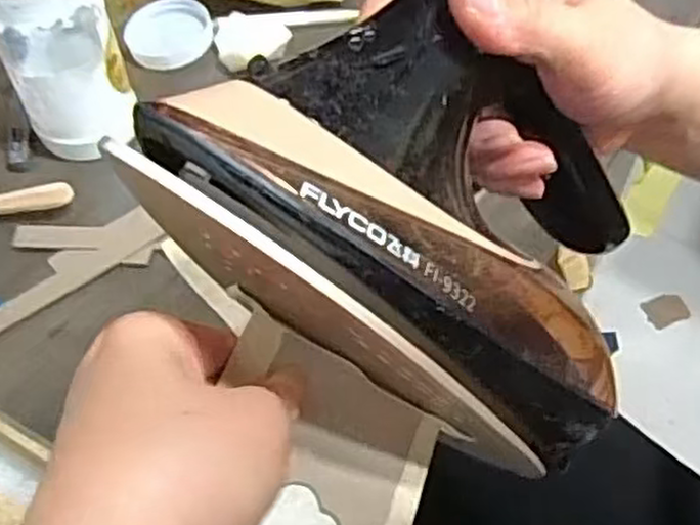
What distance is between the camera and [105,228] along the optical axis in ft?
1.762

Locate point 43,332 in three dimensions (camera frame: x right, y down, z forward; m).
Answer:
(-0.196, 0.049, 0.485)

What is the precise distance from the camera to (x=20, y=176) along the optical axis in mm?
565

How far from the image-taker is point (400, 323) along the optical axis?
0.224 meters

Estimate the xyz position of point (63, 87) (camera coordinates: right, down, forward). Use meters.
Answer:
(-0.194, -0.112, 0.546)

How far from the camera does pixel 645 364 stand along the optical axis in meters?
1.312

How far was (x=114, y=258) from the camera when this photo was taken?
0.520 metres

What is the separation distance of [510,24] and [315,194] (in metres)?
0.093

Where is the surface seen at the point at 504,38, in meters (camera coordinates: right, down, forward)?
(0.050, -0.068, 0.255)

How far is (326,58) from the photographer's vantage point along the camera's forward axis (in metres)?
0.235

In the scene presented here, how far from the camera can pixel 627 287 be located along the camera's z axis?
4.592ft

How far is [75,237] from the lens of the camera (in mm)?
532

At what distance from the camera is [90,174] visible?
1.877 feet
